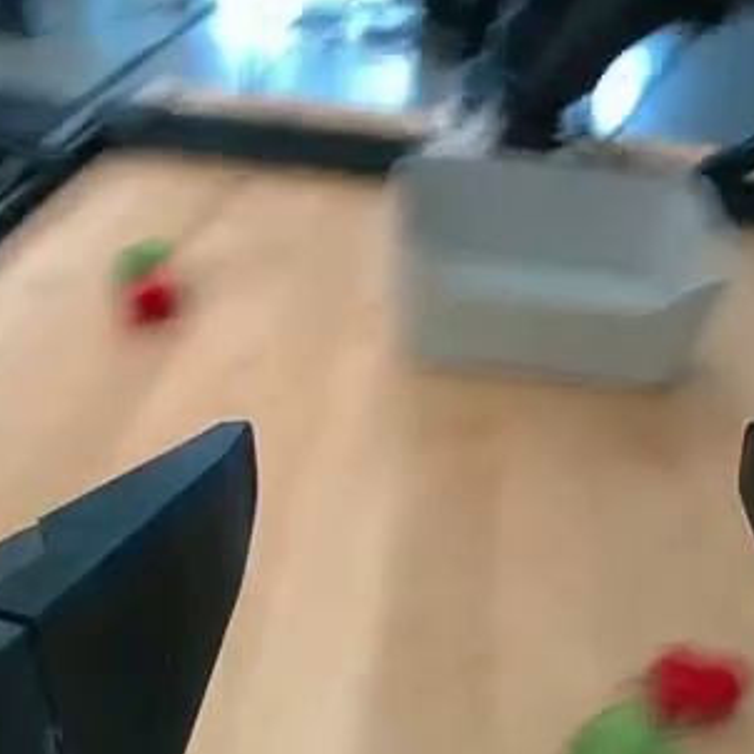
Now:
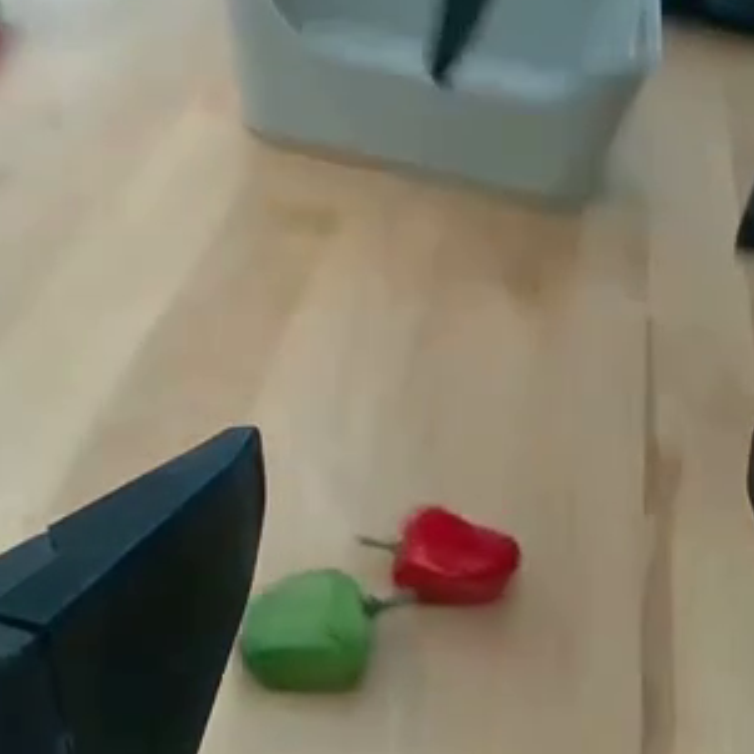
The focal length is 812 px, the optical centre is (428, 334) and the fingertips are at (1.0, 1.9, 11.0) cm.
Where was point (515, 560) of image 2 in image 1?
[750, 676]
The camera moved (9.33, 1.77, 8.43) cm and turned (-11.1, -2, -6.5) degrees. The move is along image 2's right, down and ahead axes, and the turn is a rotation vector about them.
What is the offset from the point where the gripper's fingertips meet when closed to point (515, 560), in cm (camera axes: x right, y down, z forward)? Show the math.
Match in image 1: (750, 676)
Lens distortion: small
With the camera's turn undone = (750, 676) rotated by (11.1, 2, 6.5) degrees = (731, 539)
Parallax in x = 731 - 515 = 216 px
Pixels from centre = 731 - 428 = 303 px
Depth = (focal length × move right - pixels from centre × move ahead) / parallax = (812 × 9.33 - 303 × 8.43) / 216 = (7575.96 - 2554.29) / 216 = 5021.67 / 216 = 23.2 cm
Right of the camera = (x - centre x) × depth / focal length = (515 - 428) × 23.2 / 812 = 2.5 cm
Down from the camera = (y - centre y) × depth / focal length = (560 - 334) × 23.2 / 812 = 6.5 cm
Offset = (right, down, depth) - fingertips = (2.5, 6.5, 23.2) - (1.0, 1.9, 11.0) = (1.5, 4.6, 12.2) cm
Between the fingers? no
